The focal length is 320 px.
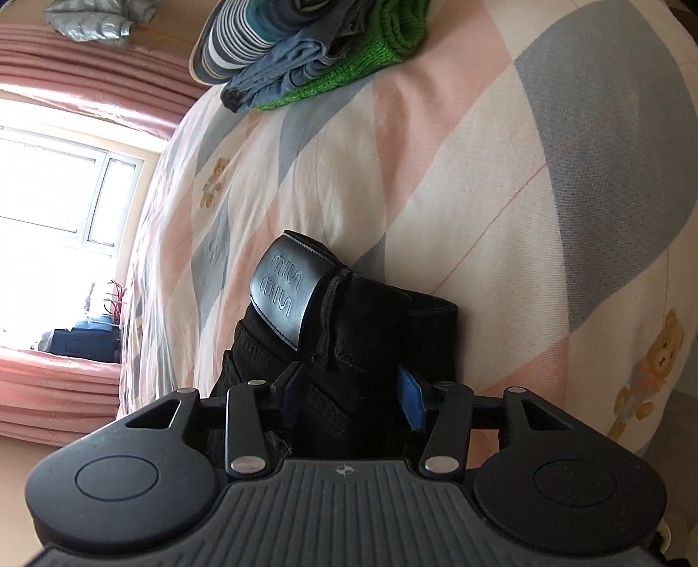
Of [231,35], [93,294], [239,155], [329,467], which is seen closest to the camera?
[329,467]

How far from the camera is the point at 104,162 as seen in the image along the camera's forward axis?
1.832 meters

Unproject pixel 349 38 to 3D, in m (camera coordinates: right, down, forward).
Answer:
(0.001, -0.215, 0.206)

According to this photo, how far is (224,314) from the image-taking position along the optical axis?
340 mm

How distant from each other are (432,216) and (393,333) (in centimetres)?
7.9

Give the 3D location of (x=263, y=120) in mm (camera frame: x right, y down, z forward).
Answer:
(-113, -242, 383)

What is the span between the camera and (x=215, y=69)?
26.9 centimetres

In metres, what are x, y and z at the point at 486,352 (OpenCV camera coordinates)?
(0.062, 0.024, 0.137)

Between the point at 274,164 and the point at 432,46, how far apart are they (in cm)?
19.2

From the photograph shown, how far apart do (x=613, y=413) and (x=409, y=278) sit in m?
0.127

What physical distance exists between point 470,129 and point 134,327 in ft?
3.749

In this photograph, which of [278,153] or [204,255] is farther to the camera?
[204,255]

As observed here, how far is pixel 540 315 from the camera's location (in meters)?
0.120

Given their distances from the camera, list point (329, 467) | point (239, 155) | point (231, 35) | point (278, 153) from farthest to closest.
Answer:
point (239, 155), point (278, 153), point (231, 35), point (329, 467)

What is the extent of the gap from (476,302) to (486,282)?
10mm

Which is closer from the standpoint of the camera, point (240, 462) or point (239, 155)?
point (240, 462)

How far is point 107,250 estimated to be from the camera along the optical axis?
2050 mm

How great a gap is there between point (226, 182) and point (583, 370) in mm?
447

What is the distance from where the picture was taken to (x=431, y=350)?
0.433 ft

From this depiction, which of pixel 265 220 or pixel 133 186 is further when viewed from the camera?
pixel 133 186

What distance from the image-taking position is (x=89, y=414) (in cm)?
154.9

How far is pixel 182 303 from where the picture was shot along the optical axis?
1.558ft

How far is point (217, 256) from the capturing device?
396 mm
